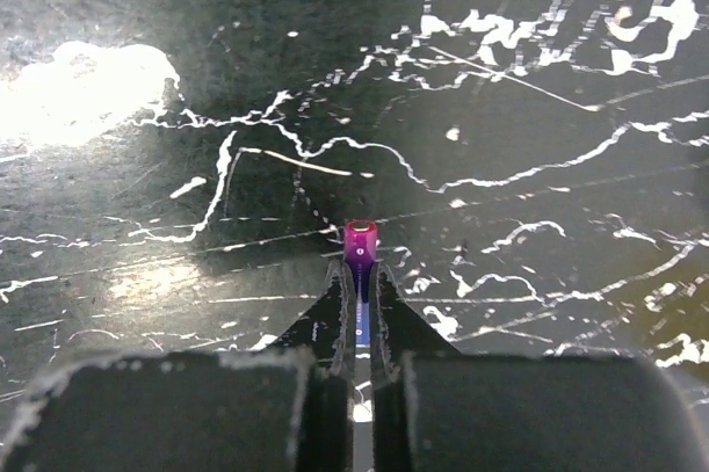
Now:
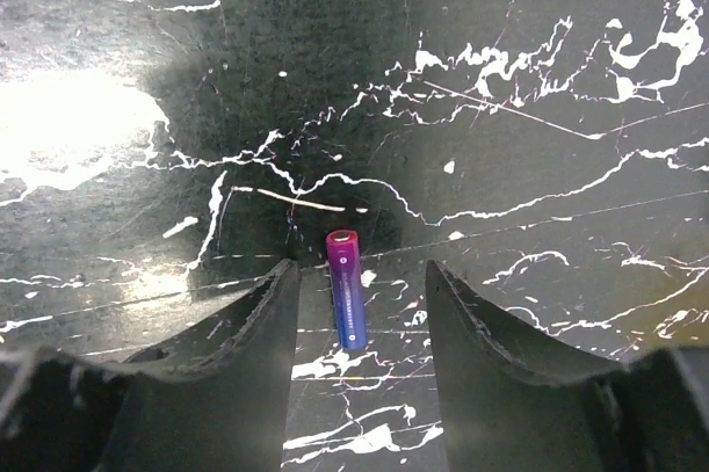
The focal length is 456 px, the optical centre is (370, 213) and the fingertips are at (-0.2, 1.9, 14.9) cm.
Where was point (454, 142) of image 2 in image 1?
[457, 109]
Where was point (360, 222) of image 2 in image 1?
[365, 186]
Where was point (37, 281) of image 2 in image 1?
[43, 239]
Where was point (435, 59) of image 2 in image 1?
[442, 25]
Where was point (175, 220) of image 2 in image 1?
[183, 181]
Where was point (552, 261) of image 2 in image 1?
[549, 232]
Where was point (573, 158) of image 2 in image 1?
[571, 128]
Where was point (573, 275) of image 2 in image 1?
[569, 246]
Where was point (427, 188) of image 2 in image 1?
[431, 154]
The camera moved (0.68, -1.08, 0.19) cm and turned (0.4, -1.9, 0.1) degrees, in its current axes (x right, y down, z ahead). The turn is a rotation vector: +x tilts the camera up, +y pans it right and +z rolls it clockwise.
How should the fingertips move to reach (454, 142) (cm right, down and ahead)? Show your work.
In image 1: (457, 109)
Lens distortion: small
Corrected for the turn = (457, 109) rotated by (-0.4, 1.9, -0.1) degrees = (472, 111)
Shift in y = 111 - 142 = -31 px
Pixels from centre = 111 - 213 = -102 px
Depth = (focal length * move down - pixels from centre * move ahead) / shift = (456 * (-1.08) - (-102) * 0.19) / (-31) = (-492.48 - (-19.38)) / (-31) = -473.1 / (-31) = 15.3 cm
Right of the camera = (x - centre x) * depth / focal length = (454 - 370) * 15.3 / 456 = 2.8 cm
Down from the camera = (y - centre y) * depth / focal length = (142 - 213) * 15.3 / 456 = -2.4 cm
From the fingertips = (right, down, depth) - fingertips = (2.8, -2.4, 15.3) - (-0.2, 1.9, 14.9) = (3.0, -4.3, 0.4) cm
If I closed now, would that point be between the fingertips? no
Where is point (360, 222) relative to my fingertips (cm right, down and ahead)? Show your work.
In image 1: (365, 186)
Lens distortion: small
Corrected for the turn = (365, 186) rotated by (-0.4, 1.9, -0.1) degrees = (380, 189)
Shift in y = 189 - 222 = -33 px
Pixels from centre = 189 - 213 = -24 px
Depth = (focal length * move down - pixels from centre * move ahead) / shift = (456 * (-1.08) - (-24) * 0.19) / (-33) = (-492.48 - (-4.56)) / (-33) = -487.92 / (-33) = 14.8 cm
Right of the camera = (x - centre x) * depth / focal length = (360 - 370) * 14.8 / 456 = -0.3 cm
Down from the camera = (y - centre y) * depth / focal length = (222 - 213) * 14.8 / 456 = 0.3 cm
From the fingertips = (right, down, depth) - fingertips = (-0.3, 0.3, 14.8) - (-0.2, 1.9, 14.9) = (-0.1, -1.6, -0.1) cm
If I closed now, would that point be between the fingertips? maybe
